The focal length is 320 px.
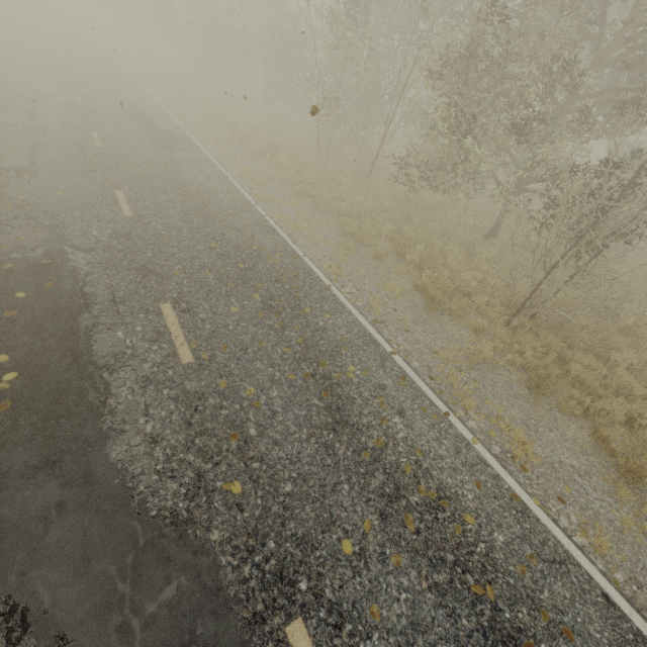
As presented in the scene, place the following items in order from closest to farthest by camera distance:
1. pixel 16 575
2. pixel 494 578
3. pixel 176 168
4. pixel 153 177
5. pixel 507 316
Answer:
pixel 16 575 → pixel 494 578 → pixel 507 316 → pixel 153 177 → pixel 176 168

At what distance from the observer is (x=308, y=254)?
8891mm

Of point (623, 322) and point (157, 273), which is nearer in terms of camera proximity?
point (157, 273)

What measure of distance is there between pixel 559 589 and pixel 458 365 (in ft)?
12.4

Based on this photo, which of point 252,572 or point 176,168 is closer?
point 252,572

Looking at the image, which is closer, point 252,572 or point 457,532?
point 252,572

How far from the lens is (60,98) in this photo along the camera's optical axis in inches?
529

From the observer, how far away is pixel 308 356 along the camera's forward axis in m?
5.76

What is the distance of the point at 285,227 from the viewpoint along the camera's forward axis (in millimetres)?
9789

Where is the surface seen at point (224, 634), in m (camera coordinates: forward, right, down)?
(2.93, -0.89, 2.82)

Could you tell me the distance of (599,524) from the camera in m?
4.88

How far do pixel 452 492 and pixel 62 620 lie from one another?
4.39 meters

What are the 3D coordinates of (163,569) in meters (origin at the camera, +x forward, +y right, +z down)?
(3.17, -1.57, 2.41)

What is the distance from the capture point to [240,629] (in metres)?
2.98

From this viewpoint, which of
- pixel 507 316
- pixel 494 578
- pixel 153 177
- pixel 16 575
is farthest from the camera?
pixel 153 177

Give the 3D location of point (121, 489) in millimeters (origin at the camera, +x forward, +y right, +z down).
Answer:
(3594, -2240, 1847)

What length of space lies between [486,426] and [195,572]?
196 inches

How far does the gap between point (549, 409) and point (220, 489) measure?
20.8ft

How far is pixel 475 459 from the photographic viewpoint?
16.5 ft

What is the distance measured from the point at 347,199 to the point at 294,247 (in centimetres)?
485

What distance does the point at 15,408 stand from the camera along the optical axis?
4008 millimetres

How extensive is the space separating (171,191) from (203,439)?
7928 millimetres

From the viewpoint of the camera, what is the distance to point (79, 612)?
285 cm
